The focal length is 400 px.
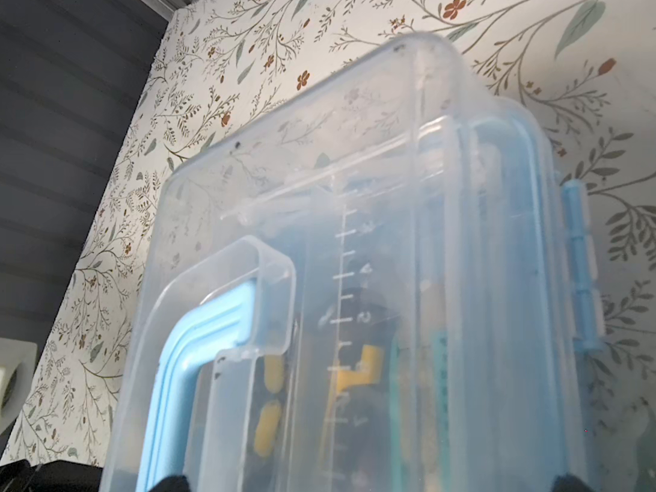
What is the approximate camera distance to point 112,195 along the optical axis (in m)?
0.620

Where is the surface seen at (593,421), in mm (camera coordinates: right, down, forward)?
(109, 68, 152)

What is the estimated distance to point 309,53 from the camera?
1.251 feet

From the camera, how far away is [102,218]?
2.040 ft

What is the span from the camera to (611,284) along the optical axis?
6.39 inches

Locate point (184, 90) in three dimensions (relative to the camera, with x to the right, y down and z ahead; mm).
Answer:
(-180, -185, 554)

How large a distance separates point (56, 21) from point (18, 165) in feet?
0.640

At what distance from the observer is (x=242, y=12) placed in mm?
502

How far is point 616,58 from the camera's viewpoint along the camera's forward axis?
0.190 m

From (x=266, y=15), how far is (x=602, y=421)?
464mm

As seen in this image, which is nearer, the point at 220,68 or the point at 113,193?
the point at 220,68

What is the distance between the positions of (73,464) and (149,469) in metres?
0.098

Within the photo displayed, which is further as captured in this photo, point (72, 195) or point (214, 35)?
point (72, 195)

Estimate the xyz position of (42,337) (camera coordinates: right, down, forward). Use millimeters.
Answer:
(-432, 134, 664)

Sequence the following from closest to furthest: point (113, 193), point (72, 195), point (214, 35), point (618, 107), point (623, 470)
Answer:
point (623, 470) < point (618, 107) < point (214, 35) < point (113, 193) < point (72, 195)

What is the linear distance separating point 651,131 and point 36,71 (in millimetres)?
728

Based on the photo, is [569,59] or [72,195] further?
[72,195]

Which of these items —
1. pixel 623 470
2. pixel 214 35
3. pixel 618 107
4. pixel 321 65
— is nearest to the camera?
pixel 623 470

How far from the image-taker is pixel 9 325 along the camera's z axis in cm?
63.8

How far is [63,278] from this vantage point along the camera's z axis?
671mm

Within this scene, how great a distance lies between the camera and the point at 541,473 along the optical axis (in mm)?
106

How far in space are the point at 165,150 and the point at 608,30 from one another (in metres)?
0.483

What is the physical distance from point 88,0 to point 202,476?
70.6 centimetres
